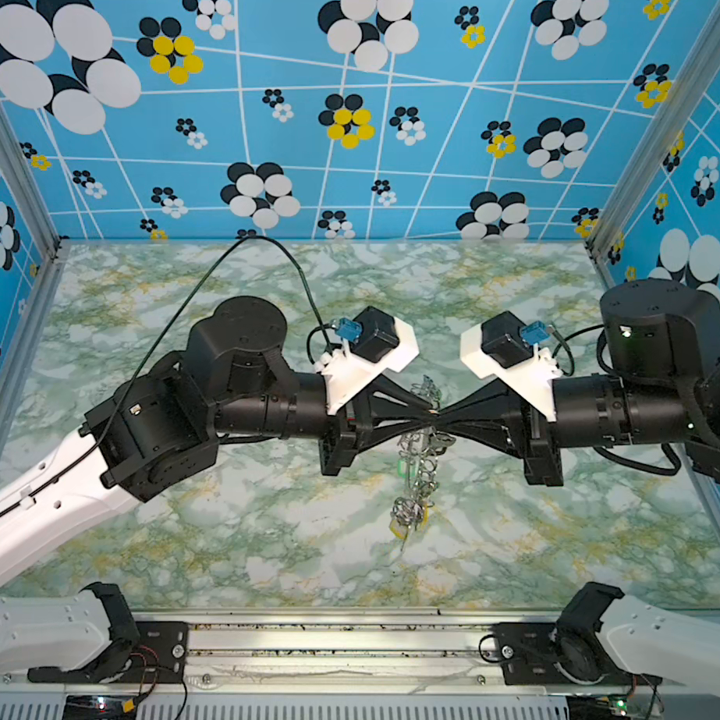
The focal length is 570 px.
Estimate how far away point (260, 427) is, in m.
0.472
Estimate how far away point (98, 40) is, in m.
0.924
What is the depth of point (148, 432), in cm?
43.0
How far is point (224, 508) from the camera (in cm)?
87.5
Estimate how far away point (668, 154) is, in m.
1.038
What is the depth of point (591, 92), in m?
0.998
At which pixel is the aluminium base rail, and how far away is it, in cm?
(246, 678), 73.4 cm
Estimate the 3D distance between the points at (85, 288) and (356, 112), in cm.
62.7
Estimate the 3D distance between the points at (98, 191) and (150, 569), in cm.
71.8
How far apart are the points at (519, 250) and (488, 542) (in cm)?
61.9
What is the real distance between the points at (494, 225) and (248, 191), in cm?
53.3
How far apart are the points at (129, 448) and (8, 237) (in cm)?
84.4
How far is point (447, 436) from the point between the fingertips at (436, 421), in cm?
2.2
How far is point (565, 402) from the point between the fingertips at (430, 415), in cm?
11.4
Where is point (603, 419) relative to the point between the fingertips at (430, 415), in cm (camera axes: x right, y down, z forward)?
11.3, -1.4, -8.0
